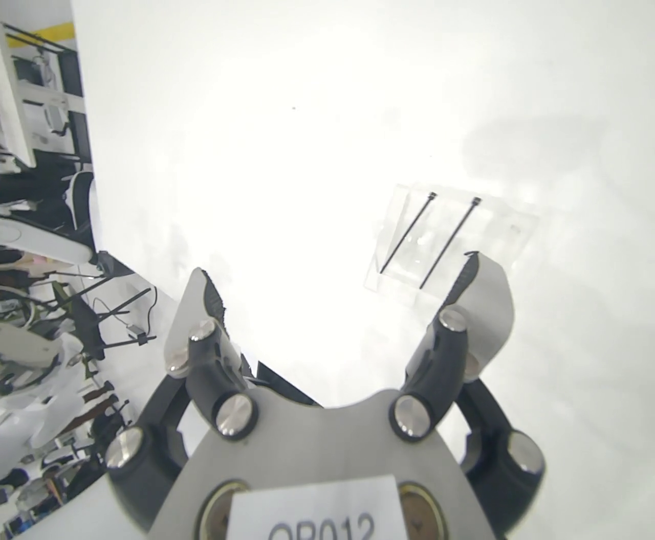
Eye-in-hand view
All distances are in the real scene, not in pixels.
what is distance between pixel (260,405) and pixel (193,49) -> approx. 426 mm
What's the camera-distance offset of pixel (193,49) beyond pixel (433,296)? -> approx. 81 mm
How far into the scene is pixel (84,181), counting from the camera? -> approx. 1468 mm
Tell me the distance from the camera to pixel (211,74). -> approx. 291 mm
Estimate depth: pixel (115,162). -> approx. 464 mm
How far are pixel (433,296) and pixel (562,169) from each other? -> approx. 128 mm
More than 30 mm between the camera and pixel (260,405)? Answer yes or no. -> yes
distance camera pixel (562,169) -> approx. 156 mm
